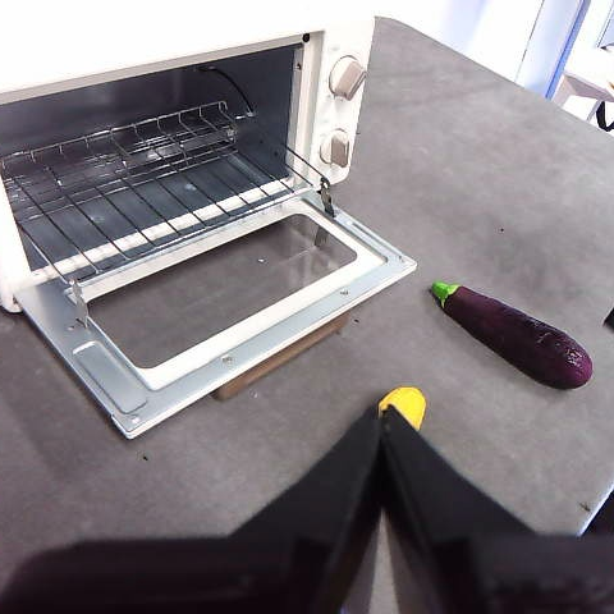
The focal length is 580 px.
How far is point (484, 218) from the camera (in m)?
0.701
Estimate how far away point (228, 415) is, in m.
0.449
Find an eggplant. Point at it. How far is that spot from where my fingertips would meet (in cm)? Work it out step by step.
Where the fingertips would meet: pixel (385, 447), depth ~ 12.3 cm
Eggplant: pixel (537, 348), depth ~ 51.6 cm
Ahead = object depth - fingertip depth = 51.6 - 12.3 = 39.3 cm
Right of the fingertips ~ 13.9 cm
Down from the fingertips ~ 0.7 cm
Total distance = sqrt(ahead**2 + right**2 + down**2) = sqrt(39.3**2 + 13.9**2 + 0.7**2) = 41.7 cm
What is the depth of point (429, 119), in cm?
85.2
